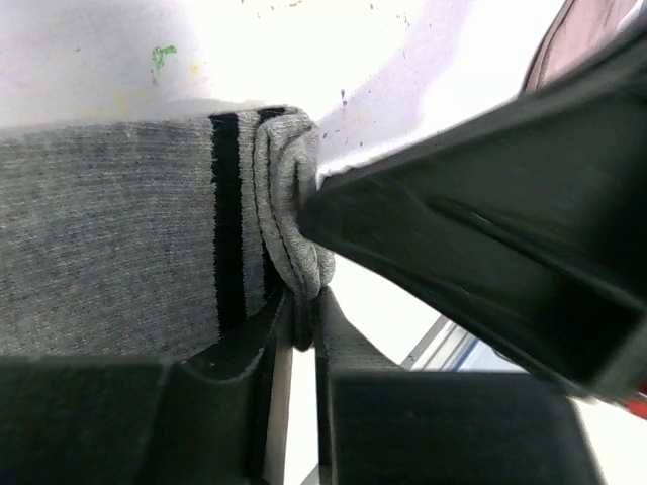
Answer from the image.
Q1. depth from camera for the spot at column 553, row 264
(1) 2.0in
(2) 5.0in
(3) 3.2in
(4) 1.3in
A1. (3)

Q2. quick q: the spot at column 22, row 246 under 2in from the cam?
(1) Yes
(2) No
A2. (2)

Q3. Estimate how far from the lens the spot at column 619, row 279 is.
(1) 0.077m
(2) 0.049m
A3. (1)

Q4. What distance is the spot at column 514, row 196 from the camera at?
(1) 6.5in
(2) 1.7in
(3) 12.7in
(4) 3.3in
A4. (4)

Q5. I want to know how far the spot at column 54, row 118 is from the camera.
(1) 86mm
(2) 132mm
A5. (1)

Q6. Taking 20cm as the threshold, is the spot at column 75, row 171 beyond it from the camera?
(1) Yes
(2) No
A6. (2)

